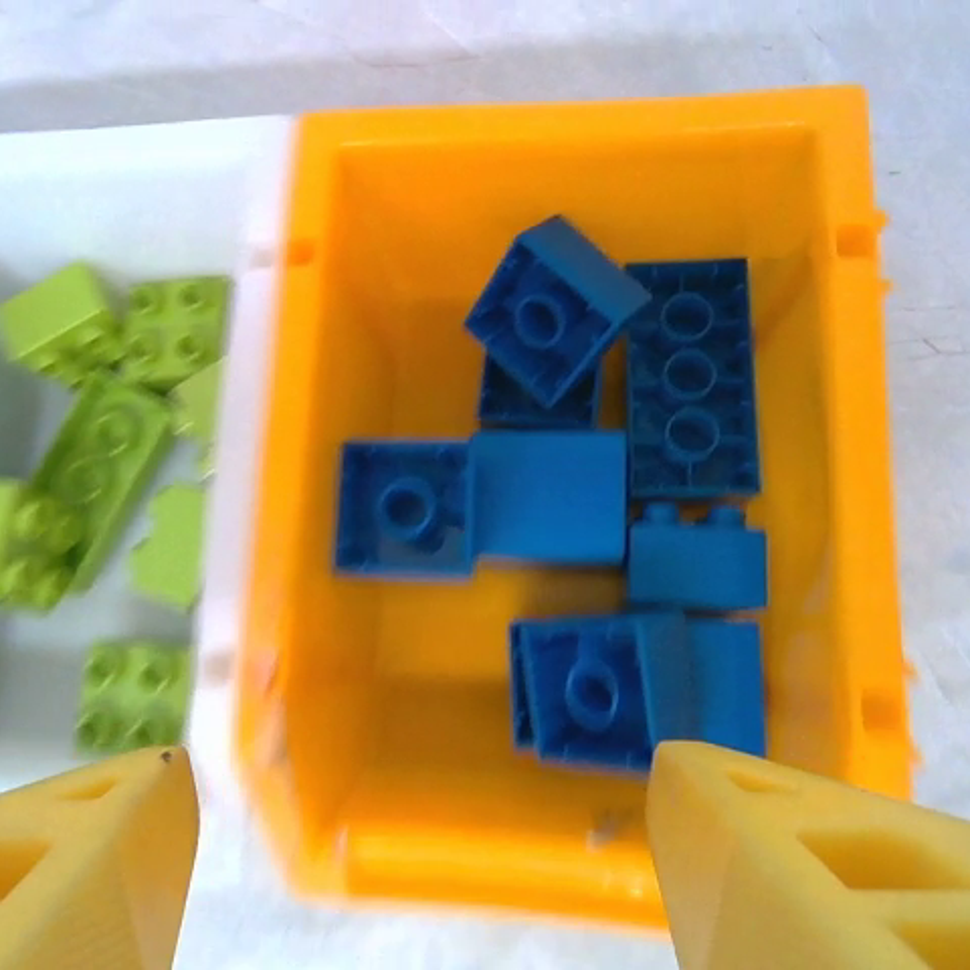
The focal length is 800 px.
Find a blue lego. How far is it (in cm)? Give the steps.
Position in the image: (552, 308)
Opposite edges: (502, 366), (600, 253)
Span in pixels = √((600 − 502)² + (366 − 253)²) = 150 px
True span ≈ 3.5 cm
Depth = focal length × true span ÷ span in pixels = 800 × 3.5 ÷ 150 = 18.7 cm
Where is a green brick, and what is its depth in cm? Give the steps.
Position in the image: (176, 318)
Opposite edges: (172, 387), (178, 280)
Span in pixels = √((178 − 172)² + (387 − 280)²) = 107 px
True span ≈ 3.3 cm
Depth = focal length × true span ÷ span in pixels = 800 × 3.3 ÷ 107 = 24.7 cm
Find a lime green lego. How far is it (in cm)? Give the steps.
Position in the image: (59, 328)
Opposite edges: (13, 360), (109, 304)
Span in pixels = √((109 − 13)² + (360 − 304)²) = 111 px
True span ≈ 3.3 cm
Depth = focal length × true span ÷ span in pixels = 800 × 3.3 ÷ 111 = 23.8 cm
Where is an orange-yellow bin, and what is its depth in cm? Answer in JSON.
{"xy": [391, 789], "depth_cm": 19.9}
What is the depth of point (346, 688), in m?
0.20
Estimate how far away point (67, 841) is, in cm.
6.8
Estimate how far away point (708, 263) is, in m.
0.21
